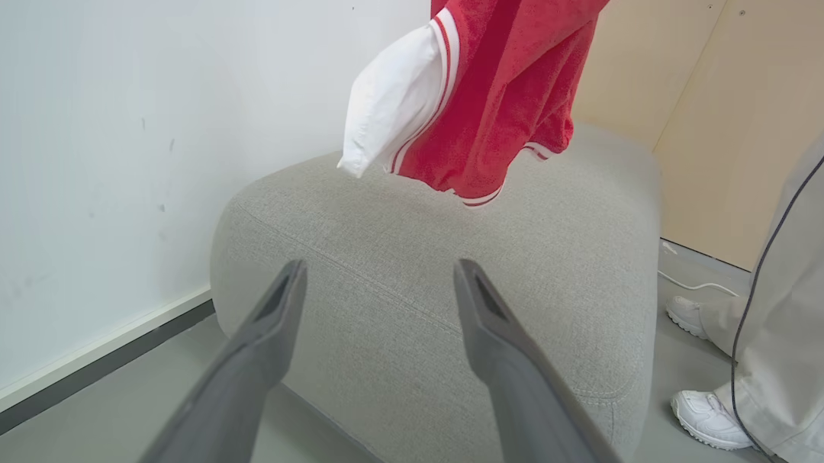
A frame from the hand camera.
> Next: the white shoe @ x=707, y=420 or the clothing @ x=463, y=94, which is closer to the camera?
Going with the clothing.
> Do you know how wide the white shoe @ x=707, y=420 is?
Something like 3.0 in.
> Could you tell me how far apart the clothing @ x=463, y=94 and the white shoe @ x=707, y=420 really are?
30.3 in or so.
